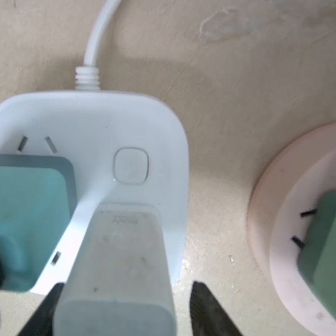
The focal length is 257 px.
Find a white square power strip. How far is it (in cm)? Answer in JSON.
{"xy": [85, 120], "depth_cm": 11.4}
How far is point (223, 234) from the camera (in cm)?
14.8
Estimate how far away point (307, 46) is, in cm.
12.5
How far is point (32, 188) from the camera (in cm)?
9.1
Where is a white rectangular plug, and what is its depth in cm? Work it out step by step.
Location: (113, 329)
Opposite edges: (60, 295), (172, 295)
Apparent size = 172 - 60 = 112 px
Actual size: about 2.8 cm
Depth = focal length * actual size / apparent size = 257 * 2.8 / 112 = 6.4 cm
